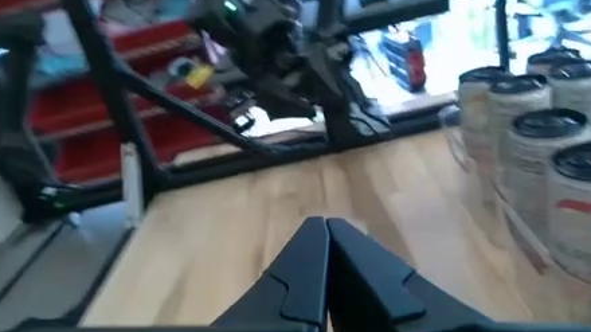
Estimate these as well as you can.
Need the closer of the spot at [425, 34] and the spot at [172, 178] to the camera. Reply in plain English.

The spot at [172, 178], by the look of it.

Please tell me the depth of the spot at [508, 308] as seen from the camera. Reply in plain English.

About 38.8 centimetres from the camera.

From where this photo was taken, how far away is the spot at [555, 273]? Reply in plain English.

Depth: 31.3 centimetres.

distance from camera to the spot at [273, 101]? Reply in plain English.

The spot at [273, 101] sits about 52.2 centimetres away.

